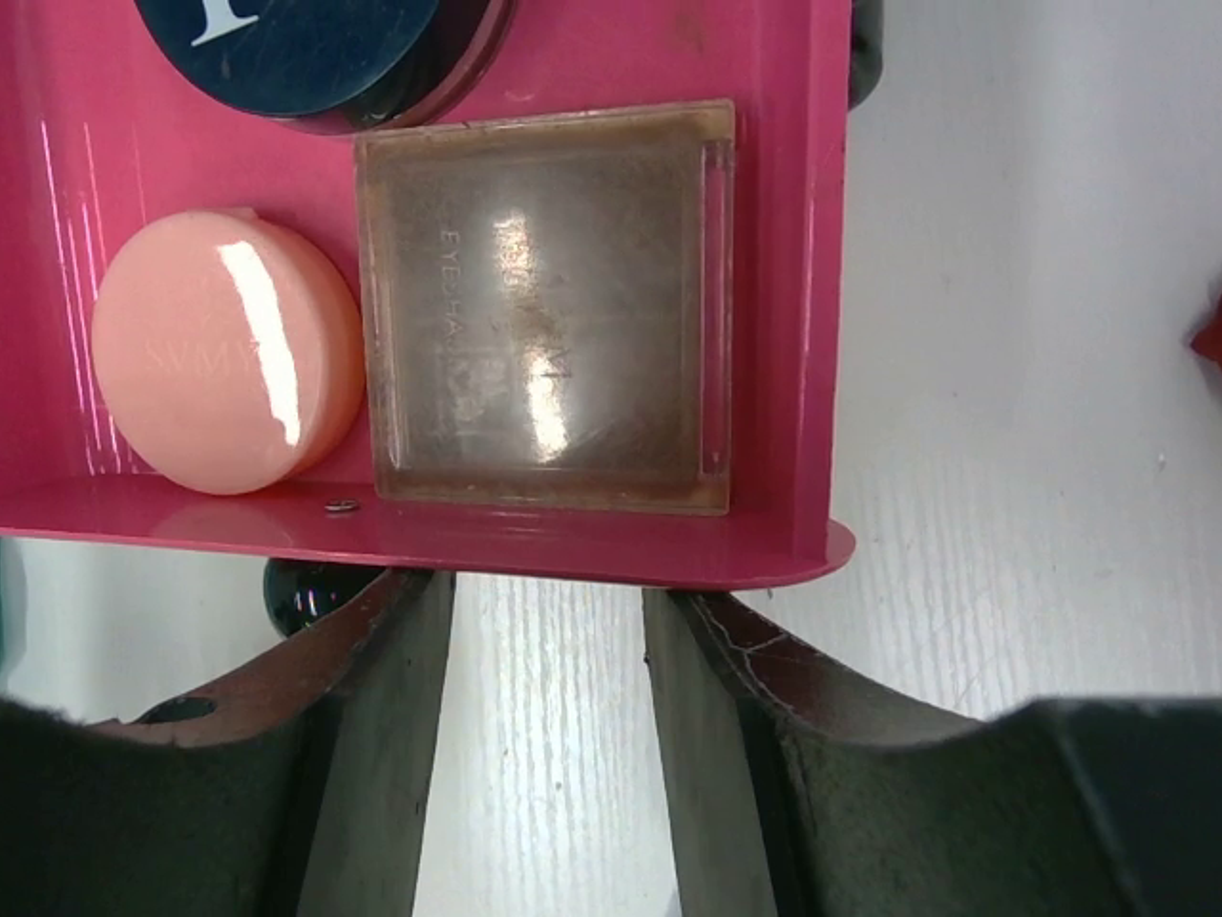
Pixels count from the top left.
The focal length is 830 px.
Query: To widen the gap between the black knob and the square brown compact by nudging only the square brown compact, which side of the square brown compact do you touch, left or right, in the camera's view?
a. right b. left
Result: b.
Query: In a pixel editor, which arrow, left or right, would you hold to drag a marker placed on the pink round puff over to the square brown compact?
a. right b. left
Result: a.
Query: Panning which way, right or left, would be a mistake if you want the black knob centred in the shot?
a. right b. left
Result: a.
Query: Suppose the wrist-camera picture is spun 180 degrees. Of the square brown compact or the black knob, which ends up closer to the image's top?
a. the square brown compact b. the black knob
Result: b.
Query: In a depth map where nearer surfaces are rendered brighter, which of the black knob or the square brown compact would appear darker?
a. the black knob b. the square brown compact
Result: a.
Query: To group a napkin with the pink drawer at (394, 535), which side of the photo, left or right, should it be placed on?
a. right b. left
Result: b.
